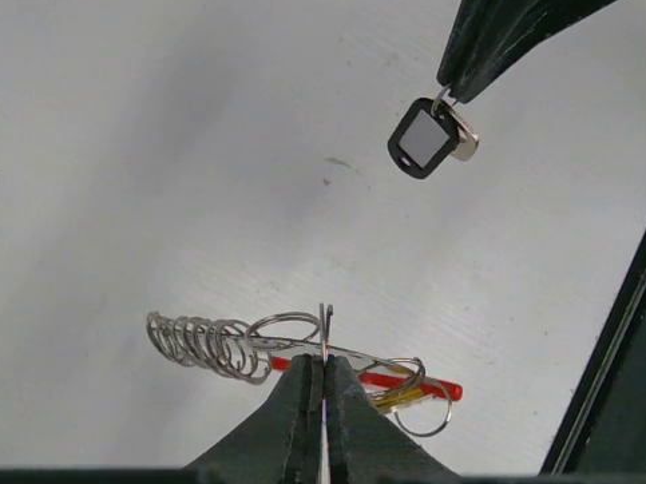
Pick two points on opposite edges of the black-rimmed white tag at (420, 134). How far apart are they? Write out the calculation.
Real span ≈ 2.2 cm
Opposite edges: (401, 120), (449, 155)
Apparent span = sqrt((449 - 401)^2 + (155 - 120)^2) = 59 px
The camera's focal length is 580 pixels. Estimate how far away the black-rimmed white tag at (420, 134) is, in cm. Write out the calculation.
Depth = focal length * real span / apparent span = 580 * 2.2 / 59 = 21.6 cm
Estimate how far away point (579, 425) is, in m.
0.43
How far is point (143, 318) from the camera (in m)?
0.35
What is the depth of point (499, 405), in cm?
40.7
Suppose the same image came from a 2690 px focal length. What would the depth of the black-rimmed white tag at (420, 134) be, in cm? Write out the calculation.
Depth = focal length * real span / apparent span = 2690 * 2.2 / 59 = 100.3 cm
